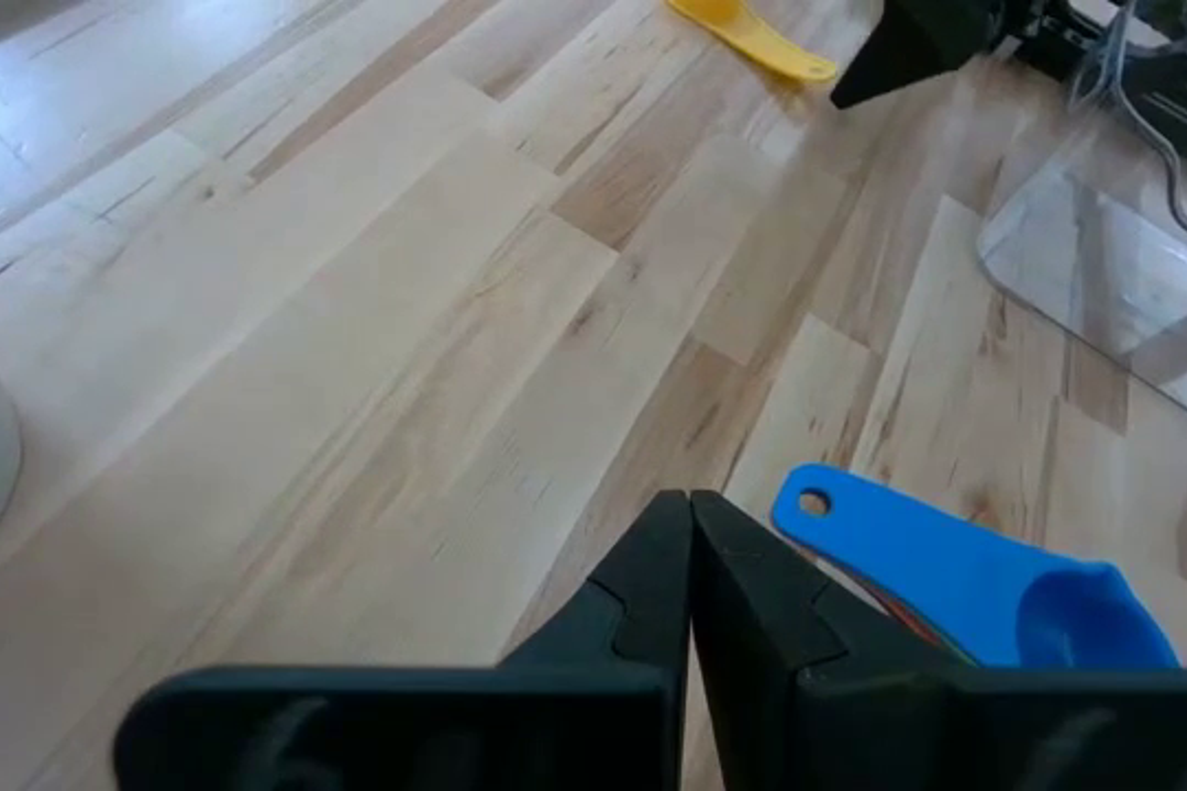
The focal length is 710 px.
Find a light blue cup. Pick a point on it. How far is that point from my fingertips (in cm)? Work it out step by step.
Where the fingertips would meet: at (695, 526), depth ~ 11.0 cm
Light blue cup: at (977, 583), depth ~ 21.0 cm
Forward = object depth - fingertip depth = 21.0 - 11.0 = 10.0 cm
Right of the fingertips ~ 9.3 cm
Down from the fingertips ~ 3.5 cm
Total distance = sqrt(forward**2 + right**2 + down**2) = sqrt(10.0**2 + 9.3**2 + 3.5**2) = 14.1 cm
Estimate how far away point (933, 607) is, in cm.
20.4
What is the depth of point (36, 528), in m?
0.205
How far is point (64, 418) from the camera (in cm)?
22.1
